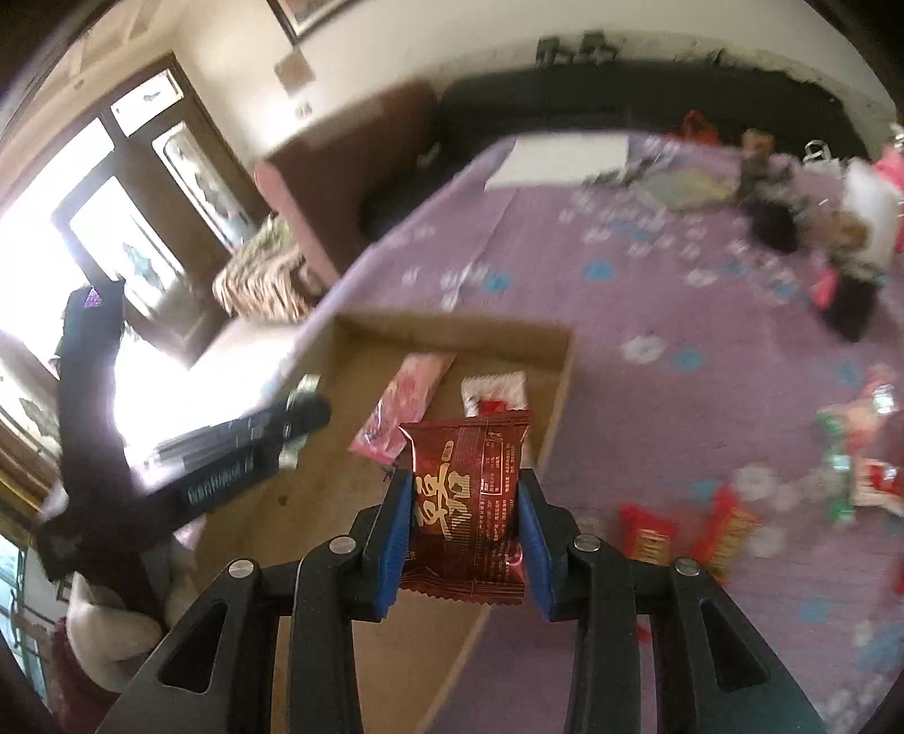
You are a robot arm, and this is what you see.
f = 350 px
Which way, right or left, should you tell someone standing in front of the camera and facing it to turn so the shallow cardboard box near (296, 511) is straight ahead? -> right
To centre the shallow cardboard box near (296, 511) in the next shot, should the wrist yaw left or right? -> left
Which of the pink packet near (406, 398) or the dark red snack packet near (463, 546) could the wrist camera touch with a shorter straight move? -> the dark red snack packet
